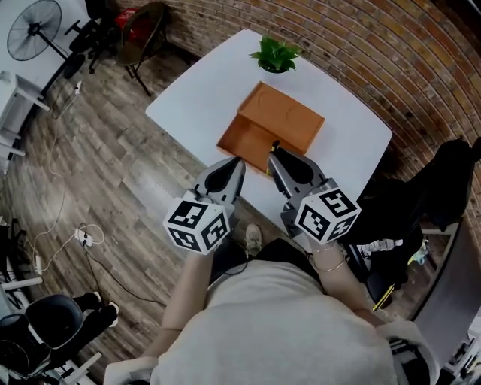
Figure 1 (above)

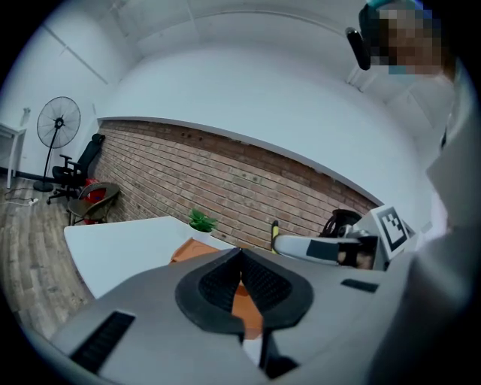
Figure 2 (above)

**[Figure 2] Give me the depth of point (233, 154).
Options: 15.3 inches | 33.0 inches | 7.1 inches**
33.0 inches

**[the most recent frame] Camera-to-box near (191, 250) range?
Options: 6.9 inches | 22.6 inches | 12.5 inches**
12.5 inches

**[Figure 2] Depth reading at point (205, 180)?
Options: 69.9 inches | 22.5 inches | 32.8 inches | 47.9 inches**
32.8 inches

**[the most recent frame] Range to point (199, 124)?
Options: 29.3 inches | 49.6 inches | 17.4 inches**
29.3 inches

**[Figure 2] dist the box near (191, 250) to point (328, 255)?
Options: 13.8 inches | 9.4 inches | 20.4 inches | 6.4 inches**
13.8 inches

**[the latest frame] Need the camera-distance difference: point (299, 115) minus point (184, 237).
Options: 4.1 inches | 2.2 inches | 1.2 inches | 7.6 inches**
7.6 inches

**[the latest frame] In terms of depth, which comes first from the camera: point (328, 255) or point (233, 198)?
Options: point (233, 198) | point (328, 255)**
point (328, 255)

